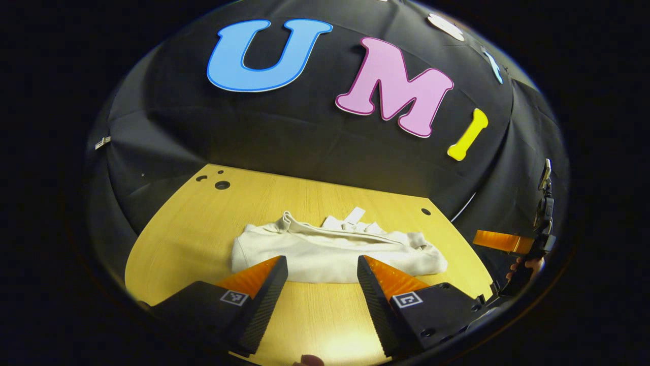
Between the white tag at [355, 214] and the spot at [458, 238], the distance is 0.454 m.
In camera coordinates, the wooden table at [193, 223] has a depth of 0.310 m.
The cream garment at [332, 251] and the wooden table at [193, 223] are 0.356 m apart.
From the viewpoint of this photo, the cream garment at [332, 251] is 0.307 m away.
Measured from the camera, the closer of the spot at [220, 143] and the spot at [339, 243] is the spot at [339, 243].
